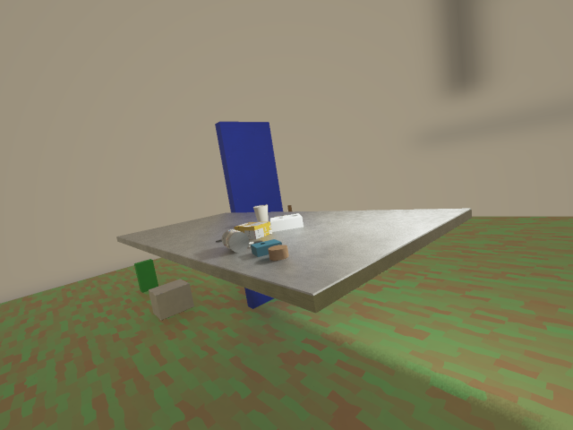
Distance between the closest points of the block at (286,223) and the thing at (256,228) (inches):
0.9
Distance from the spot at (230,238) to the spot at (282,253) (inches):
7.0
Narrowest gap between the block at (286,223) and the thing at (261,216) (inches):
2.8
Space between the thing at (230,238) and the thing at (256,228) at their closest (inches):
2.6
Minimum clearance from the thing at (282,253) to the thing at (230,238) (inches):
4.7
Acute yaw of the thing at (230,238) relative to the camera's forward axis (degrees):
26
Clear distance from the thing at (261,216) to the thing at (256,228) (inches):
5.0
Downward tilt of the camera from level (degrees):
7
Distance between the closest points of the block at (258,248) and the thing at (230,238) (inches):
1.6
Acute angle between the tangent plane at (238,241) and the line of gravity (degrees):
0
